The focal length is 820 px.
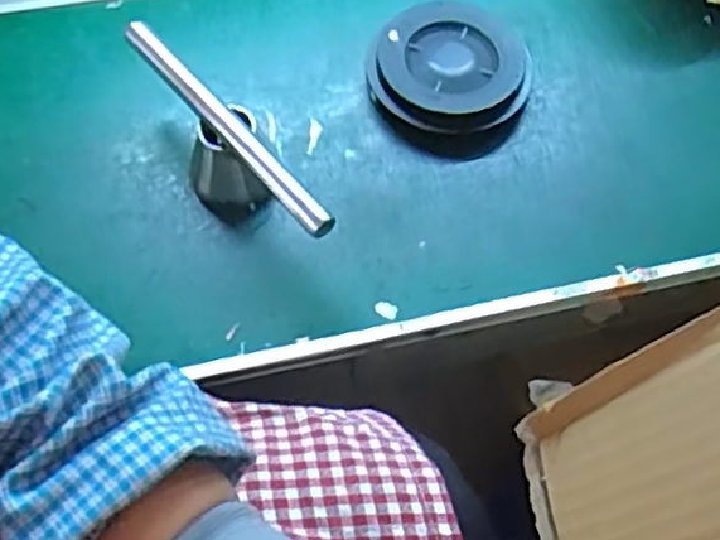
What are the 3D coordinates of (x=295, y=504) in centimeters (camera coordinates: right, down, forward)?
(-2.9, 10.5, 37.0)

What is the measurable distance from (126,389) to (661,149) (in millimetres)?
450

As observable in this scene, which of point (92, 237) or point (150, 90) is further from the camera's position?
point (150, 90)

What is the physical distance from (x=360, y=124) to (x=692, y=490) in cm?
39.1

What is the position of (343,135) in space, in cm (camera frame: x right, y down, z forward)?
(-1.2, -9.9, 60.4)

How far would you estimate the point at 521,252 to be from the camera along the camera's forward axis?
55.2cm

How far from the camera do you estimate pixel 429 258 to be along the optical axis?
1.815 ft

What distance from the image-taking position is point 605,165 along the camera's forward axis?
1.951 feet

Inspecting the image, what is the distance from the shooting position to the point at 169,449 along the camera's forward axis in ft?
0.981

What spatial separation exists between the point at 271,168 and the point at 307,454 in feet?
0.669

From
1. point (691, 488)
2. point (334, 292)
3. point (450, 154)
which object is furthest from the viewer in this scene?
point (450, 154)

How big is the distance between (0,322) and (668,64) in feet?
1.749

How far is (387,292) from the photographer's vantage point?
0.544 meters

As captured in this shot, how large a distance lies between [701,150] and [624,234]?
102 mm

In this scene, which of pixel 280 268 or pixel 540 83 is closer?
pixel 280 268

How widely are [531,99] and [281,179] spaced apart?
0.218 m

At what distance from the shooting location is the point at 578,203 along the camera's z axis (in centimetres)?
57.5

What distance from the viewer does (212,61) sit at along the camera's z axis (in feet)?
2.073

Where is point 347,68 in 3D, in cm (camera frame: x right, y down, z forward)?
(-1.0, -15.4, 62.6)

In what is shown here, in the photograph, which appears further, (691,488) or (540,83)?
(540,83)

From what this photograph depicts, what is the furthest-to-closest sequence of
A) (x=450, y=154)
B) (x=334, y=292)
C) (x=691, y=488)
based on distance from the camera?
1. (x=450, y=154)
2. (x=334, y=292)
3. (x=691, y=488)

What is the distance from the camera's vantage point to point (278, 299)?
0.542 m

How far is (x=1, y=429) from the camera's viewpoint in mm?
287
